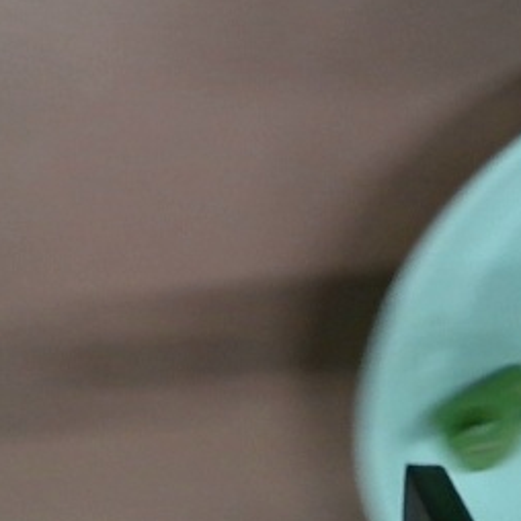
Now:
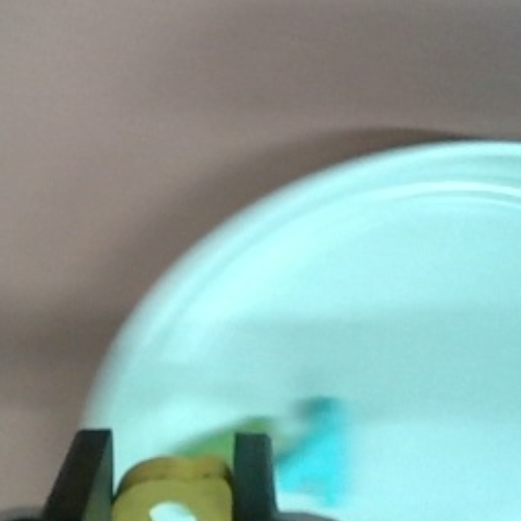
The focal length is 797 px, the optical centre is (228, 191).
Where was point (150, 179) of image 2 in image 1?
[386, 133]
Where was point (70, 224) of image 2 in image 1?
[309, 191]
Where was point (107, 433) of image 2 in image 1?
on the gripper
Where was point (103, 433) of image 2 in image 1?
on the gripper
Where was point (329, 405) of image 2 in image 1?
out of view
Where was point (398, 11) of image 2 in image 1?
out of view
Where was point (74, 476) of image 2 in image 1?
on the gripper
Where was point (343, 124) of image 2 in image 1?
out of view
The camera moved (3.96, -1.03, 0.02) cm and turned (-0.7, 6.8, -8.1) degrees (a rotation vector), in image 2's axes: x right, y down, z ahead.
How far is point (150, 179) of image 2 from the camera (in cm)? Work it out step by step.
In image 1: (386, 133)
Lens distortion: small
Corrected for the turn = (386, 133) rotated by (0.7, -6.8, 8.1) degrees = (297, 140)
Parallax in x = 297 − 150 = 147 px
Pixels from centre = 297 − 228 = 69 px
Depth = (focal length × move right − pixels from centre × move ahead) ÷ parallax = (797 × 3.96 − 69 × 0.02) ÷ 147 = (3156.12 − 1.38) ÷ 147 = 3154.74 ÷ 147 = 21.5 cm
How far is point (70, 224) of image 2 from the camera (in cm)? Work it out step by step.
In image 1: (309, 191)
Lens distortion: small
Corrected for the turn = (309, 191) rotated by (0.7, -6.8, 8.1) degrees = (214, 186)
Parallax in x = 214 − 70 = 144 px
Pixels from centre = 214 − 228 = -14 px
Depth = (focal length × move right − pixels from centre × move ahead) ÷ parallax = (797 × 3.96 − (-14) × 0.02) ÷ 144 = (3156.12 − (-0.28)) ÷ 144 = 3156.4 ÷ 144 = 21.9 cm
